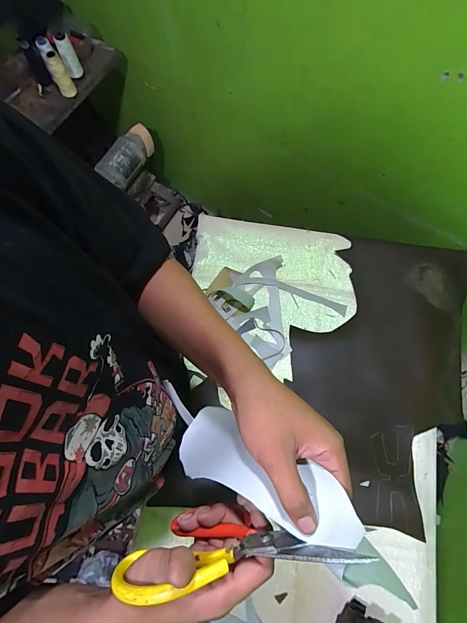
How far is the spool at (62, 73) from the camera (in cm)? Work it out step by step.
Edges: (47, 52), (72, 98)
Actual size across the view: about 15.8 cm
Size in the image = sqrt((72 - 47)^2 + (98 - 52)^2) = 52 px
Focal length: about 330 px
Depth = focal length * actual size / size in the image = 330 * 15.8 / 52 = 100.3 cm
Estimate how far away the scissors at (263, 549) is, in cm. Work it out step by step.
Edges: (125, 604), (373, 555)
Actual size across the view: about 20.7 cm
Size in the image = sqrt((373 - 125)^2 + (604 - 555)^2) = 253 px
Depth = focal length * actual size / size in the image = 330 * 20.7 / 253 = 27.0 cm
